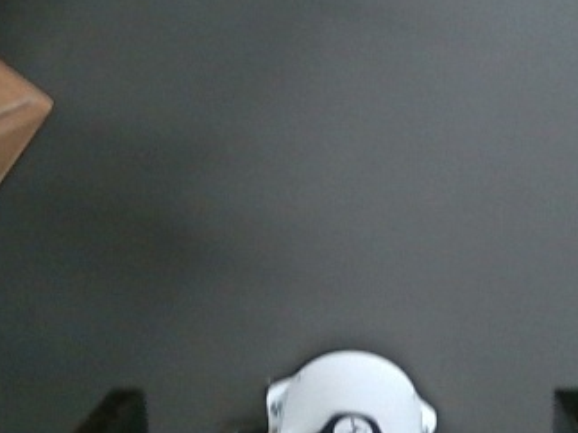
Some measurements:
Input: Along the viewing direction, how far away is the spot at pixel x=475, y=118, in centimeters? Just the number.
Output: 62.8
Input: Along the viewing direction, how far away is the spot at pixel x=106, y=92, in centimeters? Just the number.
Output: 66.5
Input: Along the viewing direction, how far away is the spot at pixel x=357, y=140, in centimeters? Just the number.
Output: 65.2
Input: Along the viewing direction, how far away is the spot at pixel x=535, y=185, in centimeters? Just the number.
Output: 64.6
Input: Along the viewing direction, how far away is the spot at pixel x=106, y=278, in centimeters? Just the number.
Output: 74.5
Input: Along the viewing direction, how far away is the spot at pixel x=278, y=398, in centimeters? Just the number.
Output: 76.6
